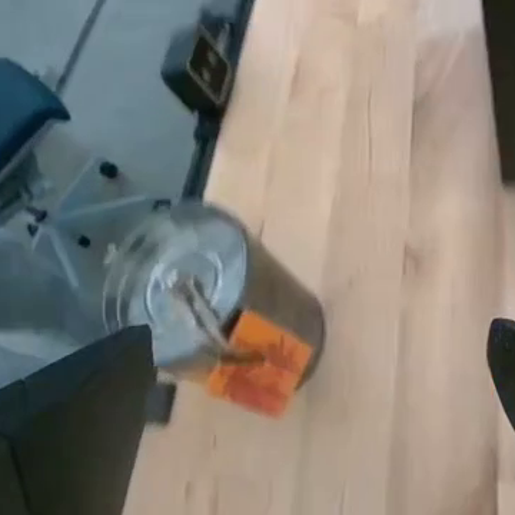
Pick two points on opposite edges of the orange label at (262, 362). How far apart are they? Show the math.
Actual size ≈ 3.5 cm
Edges: (242, 403), (280, 328)
Size in the image = √((280 - 242)² + (403 - 328)²) = 84 px
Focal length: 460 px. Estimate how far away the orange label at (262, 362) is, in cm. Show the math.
Depth = focal length · actual size / size in the image = 460 · 3.5 / 84 = 19.2 cm
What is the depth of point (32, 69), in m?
2.489
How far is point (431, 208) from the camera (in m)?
0.261
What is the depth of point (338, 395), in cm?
23.9
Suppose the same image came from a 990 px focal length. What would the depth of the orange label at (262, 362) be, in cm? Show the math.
Depth = focal length · actual size / size in the image = 990 · 3.5 / 84 = 41.2 cm
